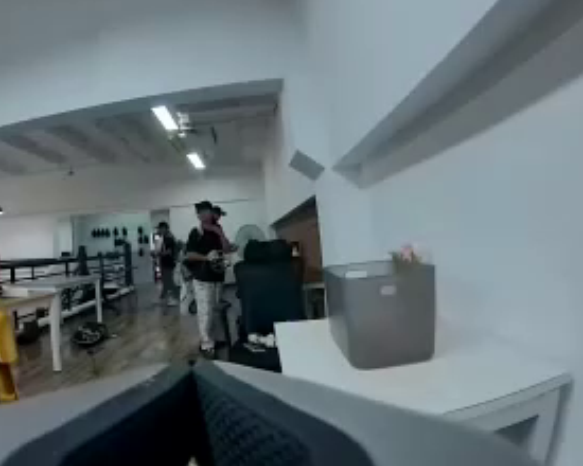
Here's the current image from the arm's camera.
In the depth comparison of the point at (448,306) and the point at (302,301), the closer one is the point at (448,306).
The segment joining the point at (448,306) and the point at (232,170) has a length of 4.88 m.
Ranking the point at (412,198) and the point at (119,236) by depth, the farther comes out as the point at (119,236).
